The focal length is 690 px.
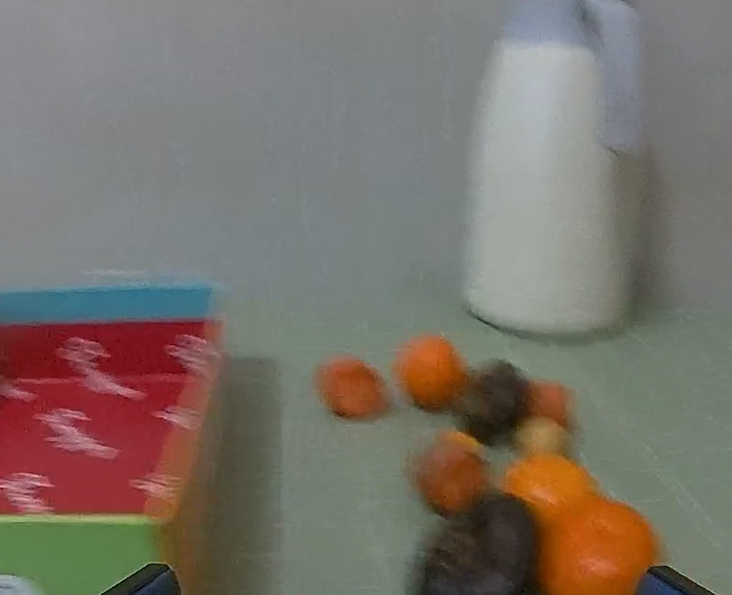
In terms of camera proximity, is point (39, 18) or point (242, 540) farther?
point (39, 18)

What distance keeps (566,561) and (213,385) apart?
0.552 feet

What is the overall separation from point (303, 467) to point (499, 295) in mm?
235

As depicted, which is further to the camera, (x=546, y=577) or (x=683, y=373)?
(x=683, y=373)

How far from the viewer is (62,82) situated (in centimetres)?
54.2

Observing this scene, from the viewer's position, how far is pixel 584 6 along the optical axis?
41.7 centimetres

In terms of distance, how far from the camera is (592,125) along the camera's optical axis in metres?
0.439

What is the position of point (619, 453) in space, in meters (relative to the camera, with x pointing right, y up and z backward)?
(0.129, -0.077, -0.328)

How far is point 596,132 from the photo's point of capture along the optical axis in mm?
440

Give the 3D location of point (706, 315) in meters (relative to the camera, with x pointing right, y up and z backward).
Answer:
(0.297, -0.008, -0.557)

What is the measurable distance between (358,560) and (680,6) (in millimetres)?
557

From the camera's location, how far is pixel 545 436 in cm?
30.0

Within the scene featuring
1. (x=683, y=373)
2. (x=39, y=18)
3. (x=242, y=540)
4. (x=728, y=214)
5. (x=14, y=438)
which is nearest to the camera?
(x=242, y=540)

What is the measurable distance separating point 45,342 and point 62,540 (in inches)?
9.82

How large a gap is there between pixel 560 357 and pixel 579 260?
0.071 m

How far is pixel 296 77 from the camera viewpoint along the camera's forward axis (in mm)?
557

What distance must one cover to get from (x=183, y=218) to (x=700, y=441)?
1.445 ft

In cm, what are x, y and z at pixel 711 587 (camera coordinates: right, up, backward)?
(13.3, -10.8, -22.4)

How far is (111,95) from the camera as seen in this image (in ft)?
1.803

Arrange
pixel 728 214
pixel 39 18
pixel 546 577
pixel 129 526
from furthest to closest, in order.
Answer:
pixel 728 214 → pixel 39 18 → pixel 546 577 → pixel 129 526

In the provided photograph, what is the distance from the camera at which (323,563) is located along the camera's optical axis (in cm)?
24.5

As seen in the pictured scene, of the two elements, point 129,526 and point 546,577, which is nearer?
point 129,526

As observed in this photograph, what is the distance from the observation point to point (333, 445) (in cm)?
33.4
